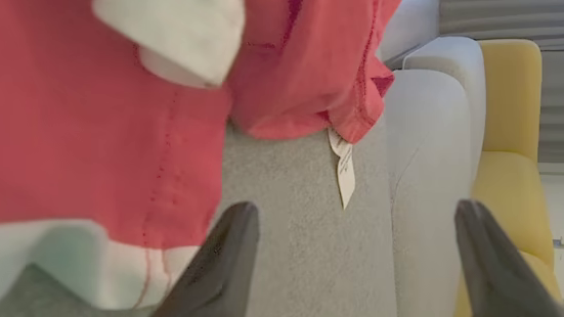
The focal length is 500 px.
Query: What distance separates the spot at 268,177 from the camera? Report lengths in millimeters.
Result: The spot at 268,177 sits about 197 mm away.
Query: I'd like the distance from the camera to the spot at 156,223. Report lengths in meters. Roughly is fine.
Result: That's 0.12 m.
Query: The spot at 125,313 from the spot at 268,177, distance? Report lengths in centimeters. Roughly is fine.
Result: Approximately 8 cm.
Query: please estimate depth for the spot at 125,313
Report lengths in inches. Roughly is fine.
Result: Depth: 5 in.
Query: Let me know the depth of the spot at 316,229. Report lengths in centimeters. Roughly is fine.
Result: Estimated at 24 cm.
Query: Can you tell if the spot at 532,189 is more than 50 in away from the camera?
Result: Yes
